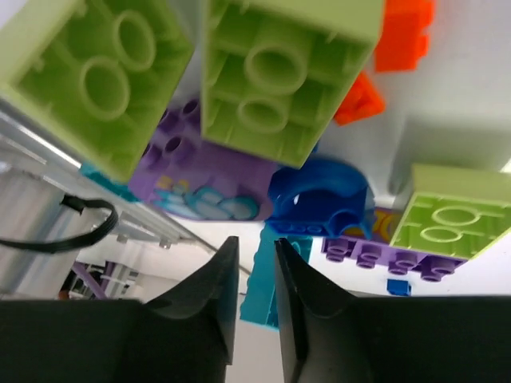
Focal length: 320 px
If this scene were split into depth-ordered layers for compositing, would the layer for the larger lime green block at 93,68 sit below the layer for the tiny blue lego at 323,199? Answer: No.
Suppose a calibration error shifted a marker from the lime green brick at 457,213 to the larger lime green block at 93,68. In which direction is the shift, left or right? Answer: Left.
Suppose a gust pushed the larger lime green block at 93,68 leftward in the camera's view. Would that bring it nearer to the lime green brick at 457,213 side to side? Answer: No.
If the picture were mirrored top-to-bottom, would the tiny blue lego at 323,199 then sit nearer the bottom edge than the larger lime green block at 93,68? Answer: No.
